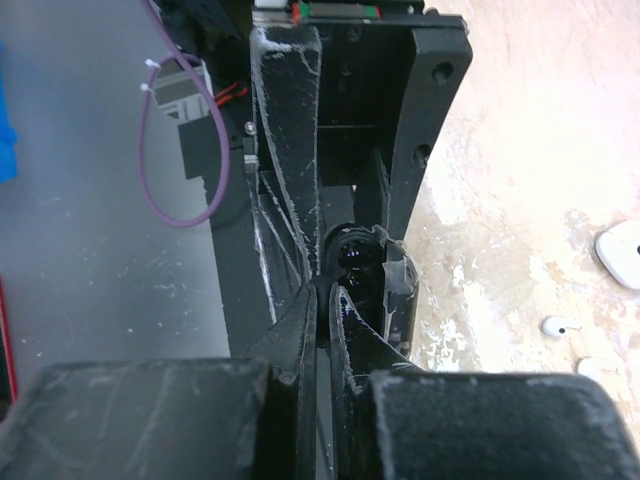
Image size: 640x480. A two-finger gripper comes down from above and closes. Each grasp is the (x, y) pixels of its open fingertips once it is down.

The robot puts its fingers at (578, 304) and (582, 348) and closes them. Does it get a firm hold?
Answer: No

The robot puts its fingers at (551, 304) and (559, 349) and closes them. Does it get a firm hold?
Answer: Yes

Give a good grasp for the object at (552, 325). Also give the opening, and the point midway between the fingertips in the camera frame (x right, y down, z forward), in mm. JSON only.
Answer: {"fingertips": [[552, 305], [558, 348]], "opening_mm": 36, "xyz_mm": [193, 68, 330]}

